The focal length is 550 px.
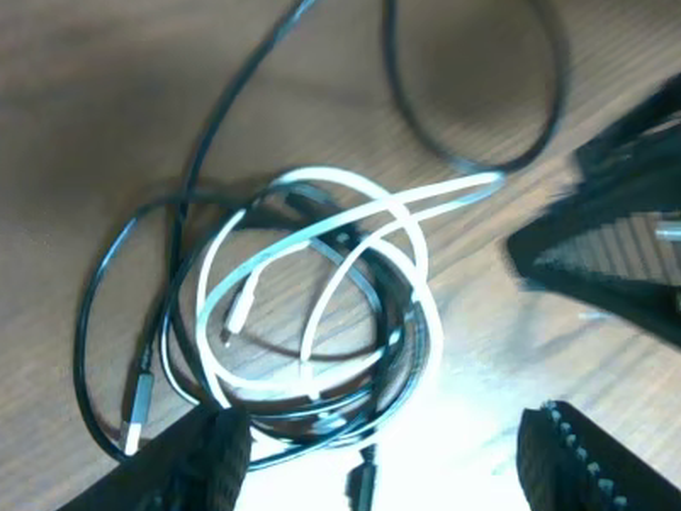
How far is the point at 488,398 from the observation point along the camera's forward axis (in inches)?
10.89

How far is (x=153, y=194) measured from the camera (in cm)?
25.9

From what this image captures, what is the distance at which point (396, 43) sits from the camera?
28.4 cm

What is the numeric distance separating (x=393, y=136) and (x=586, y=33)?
0.14m

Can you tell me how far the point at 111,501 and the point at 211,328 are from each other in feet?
0.65

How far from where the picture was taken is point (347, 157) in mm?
276

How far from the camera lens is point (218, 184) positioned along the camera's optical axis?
26.4 centimetres

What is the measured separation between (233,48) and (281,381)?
0.16 metres

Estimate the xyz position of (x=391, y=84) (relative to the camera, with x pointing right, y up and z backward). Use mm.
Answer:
(27, 89, -282)

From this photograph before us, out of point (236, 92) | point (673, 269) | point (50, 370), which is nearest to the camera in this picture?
point (673, 269)

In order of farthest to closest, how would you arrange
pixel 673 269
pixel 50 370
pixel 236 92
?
pixel 236 92, pixel 50 370, pixel 673 269

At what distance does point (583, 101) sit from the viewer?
300mm

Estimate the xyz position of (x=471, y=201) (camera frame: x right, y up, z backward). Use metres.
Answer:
(0.069, 0.029, -0.284)

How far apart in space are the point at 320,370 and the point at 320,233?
0.07 m

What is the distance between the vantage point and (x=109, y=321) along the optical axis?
0.25 m

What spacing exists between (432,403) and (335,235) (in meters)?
0.10

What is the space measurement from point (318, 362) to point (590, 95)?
0.692 ft

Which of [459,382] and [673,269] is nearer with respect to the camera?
[673,269]

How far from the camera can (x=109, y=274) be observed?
25.4 cm

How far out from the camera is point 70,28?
259mm

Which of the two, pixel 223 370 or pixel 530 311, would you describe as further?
pixel 530 311

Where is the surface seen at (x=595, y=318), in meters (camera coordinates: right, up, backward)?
(0.138, -0.034, -0.289)
